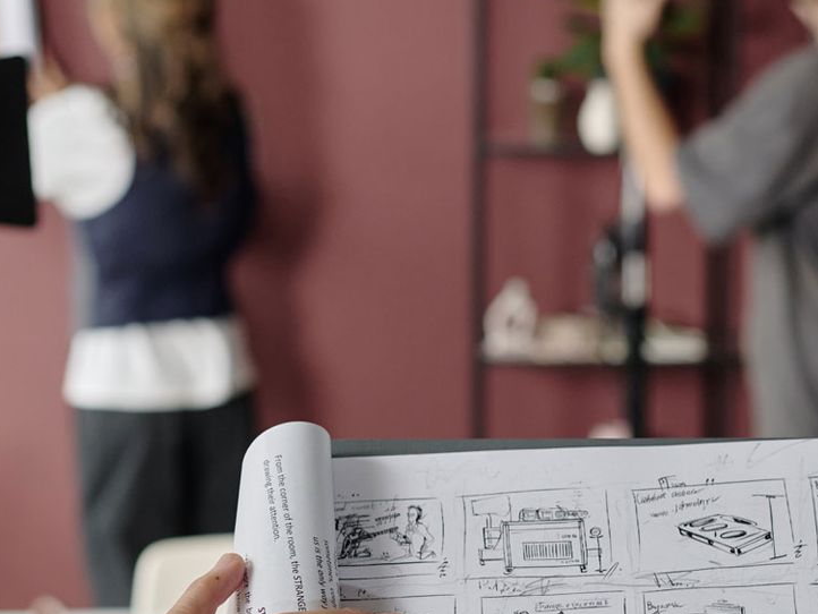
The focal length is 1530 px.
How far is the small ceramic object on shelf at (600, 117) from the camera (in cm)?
349.6
